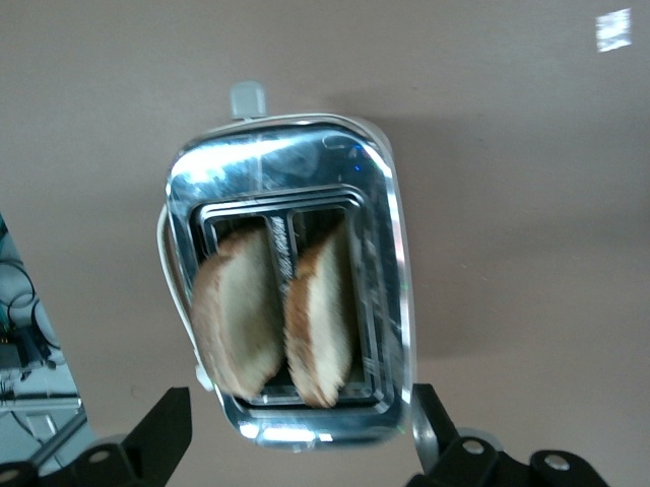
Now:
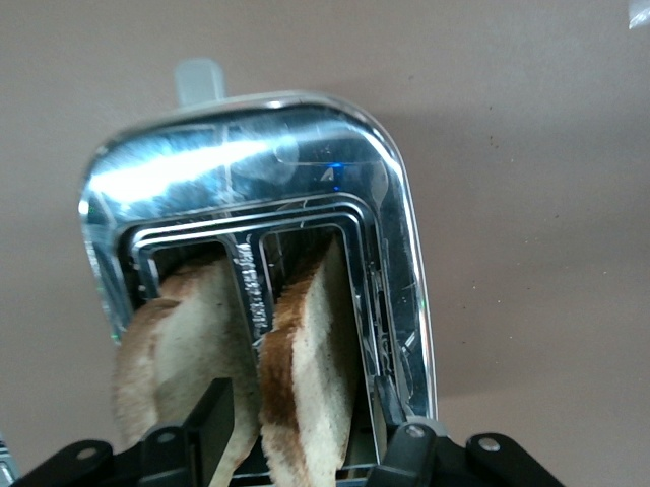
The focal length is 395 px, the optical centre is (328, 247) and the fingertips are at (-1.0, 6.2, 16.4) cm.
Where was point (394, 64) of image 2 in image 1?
[402, 77]
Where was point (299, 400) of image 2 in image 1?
[314, 326]
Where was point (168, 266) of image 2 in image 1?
[221, 233]
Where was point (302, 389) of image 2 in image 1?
[316, 319]
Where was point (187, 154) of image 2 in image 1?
[242, 154]
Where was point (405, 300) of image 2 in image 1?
[390, 263]
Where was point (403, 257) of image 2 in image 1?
[389, 231]
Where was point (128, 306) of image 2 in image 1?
[195, 260]
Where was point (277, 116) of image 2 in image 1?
[304, 130]
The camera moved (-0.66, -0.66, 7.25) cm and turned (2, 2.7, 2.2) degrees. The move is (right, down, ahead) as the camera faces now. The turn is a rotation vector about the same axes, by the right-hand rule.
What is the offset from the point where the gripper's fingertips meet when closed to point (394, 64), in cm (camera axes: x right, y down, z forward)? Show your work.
Same point in image 1: (402, 77)
Lens distortion: small
Without the rotation = (402, 77) rotated by (-2, -2.7, -2.2) degrees = (376, 92)
Disparity in y = 92 - 64 = 28 px
Pixels from centre = 92 - 247 = -155 px
Depth = (focal length * move down - pixels from centre * move ahead) / disparity = (395 * (-0.66) - (-155) * 7.25) / 28 = (-260.7 - (-1123.75)) / 28 = 863.05 / 28 = 30.8 cm
Right of the camera ≈ 5.2 cm
Down from the camera ≈ -14.4 cm
Offset = (right, down, depth) - fingertips = (5.2, -14.4, 30.8) - (-1.0, 6.2, 16.4) = (6.2, -20.6, 14.4) cm
If I closed now, would that point be between the fingertips? no
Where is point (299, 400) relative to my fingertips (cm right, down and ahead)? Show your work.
Same point in image 1: (314, 326)
Lens distortion: small
Without the rotation = (314, 326) rotated by (-2, -2.7, -2.2) degrees = (298, 342)
Disparity in y = 342 - 400 = -58 px
Pixels from centre = 342 - 247 = 95 px
Depth = (focal length * move down - pixels from centre * move ahead) / disparity = (395 * (-0.66) - 95 * 7.25) / (-58) = (-260.7 - 688.75) / (-58) = -949.45 / (-58) = 16.4 cm
Right of the camera = (x - centre x) * depth / focal length = (299 - 328) * 16.4 / 395 = -1.2 cm
Down from the camera = (y - centre y) * depth / focal length = (400 - 247) * 16.4 / 395 = 6.4 cm
Offset = (right, down, depth) - fingertips = (-1.2, 6.4, 16.4) - (-1.0, 6.2, 16.4) = (-0.2, 0.2, 0.0) cm
If I closed now, would that point be between the fingertips? yes
